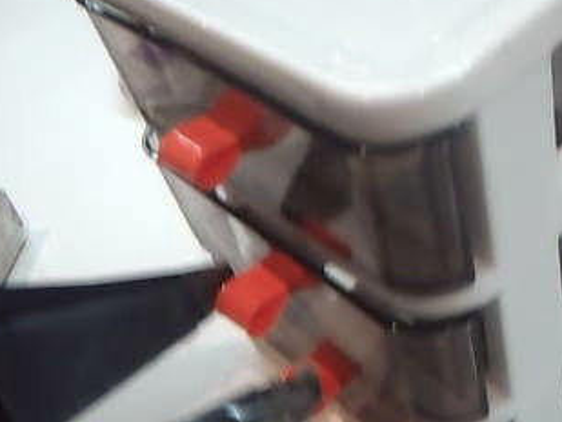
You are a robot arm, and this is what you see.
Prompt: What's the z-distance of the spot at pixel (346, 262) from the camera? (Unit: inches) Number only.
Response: 7.7

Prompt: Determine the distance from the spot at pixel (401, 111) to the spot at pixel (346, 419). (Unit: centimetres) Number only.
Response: 16.1

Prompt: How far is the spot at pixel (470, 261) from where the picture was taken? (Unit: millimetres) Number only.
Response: 178

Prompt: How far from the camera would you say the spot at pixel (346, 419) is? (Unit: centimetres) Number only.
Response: 28.4

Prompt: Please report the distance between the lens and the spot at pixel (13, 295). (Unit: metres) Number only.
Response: 0.219

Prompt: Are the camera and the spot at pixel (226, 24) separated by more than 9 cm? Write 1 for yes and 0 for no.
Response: 1

